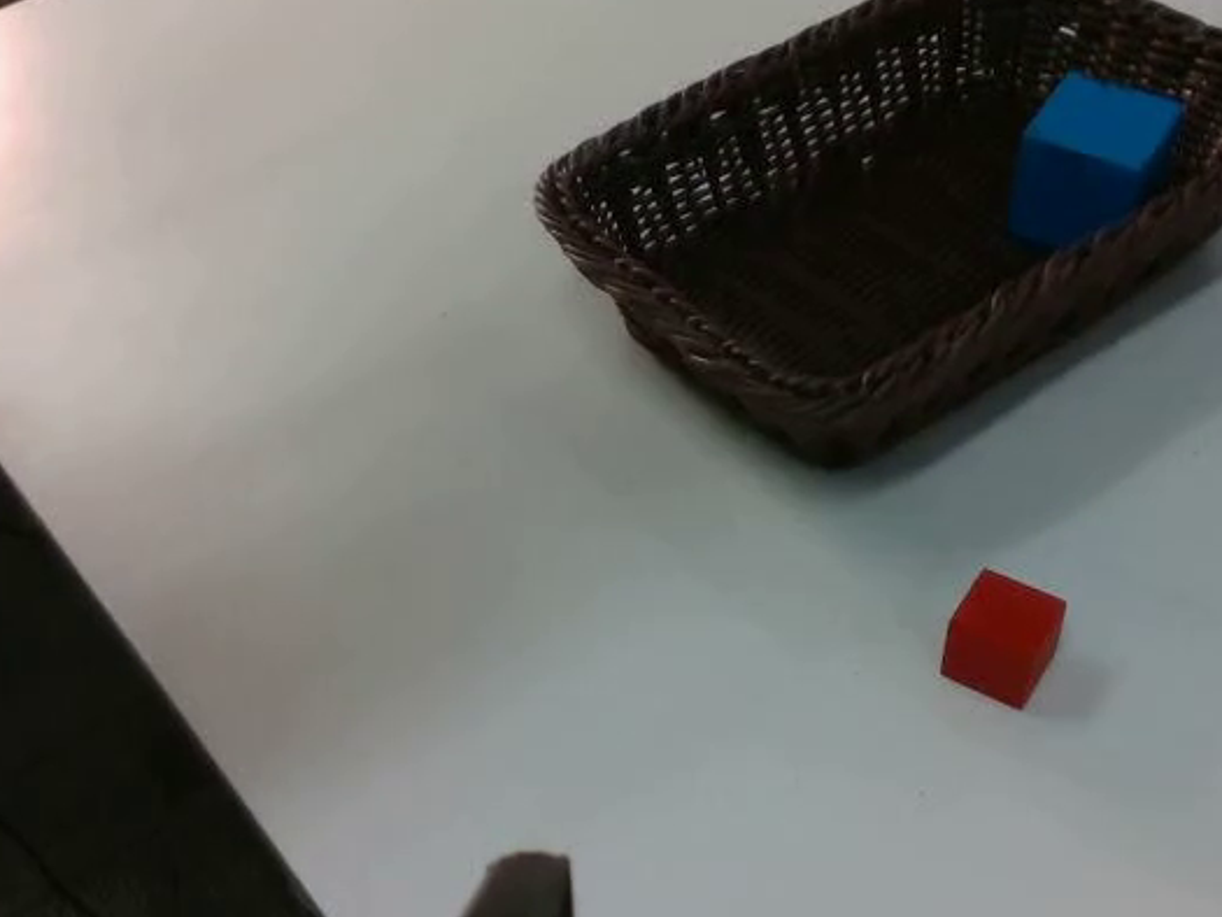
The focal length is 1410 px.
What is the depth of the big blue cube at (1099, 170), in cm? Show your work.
Actual span: about 5.4 cm
Opposite edges: (1019, 143), (1147, 186)
Span in pixels = sqrt((1147 - 1019)^2 + (186 - 143)^2) = 135 px
Depth = focal length * actual span / span in pixels = 1410 * 5.4 / 135 = 56.4 cm
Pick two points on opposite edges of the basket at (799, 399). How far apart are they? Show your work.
Actual span: about 27.8 cm
Opposite edges: (648, 349), (1193, 18)
Span in pixels = sqrt((1193 - 648)^2 + (349 - 18)^2) = 638 px
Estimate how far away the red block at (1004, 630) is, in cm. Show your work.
Actual span: about 4.0 cm
Opposite edges: (977, 692), (1026, 584)
Span in pixels = sqrt((1026 - 977)^2 + (692 - 584)^2) = 119 px
Depth = focal length * actual span / span in pixels = 1410 * 4.0 / 119 = 47.4 cm
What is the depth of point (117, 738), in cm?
149.5
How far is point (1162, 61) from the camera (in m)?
0.626
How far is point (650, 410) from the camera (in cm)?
57.4
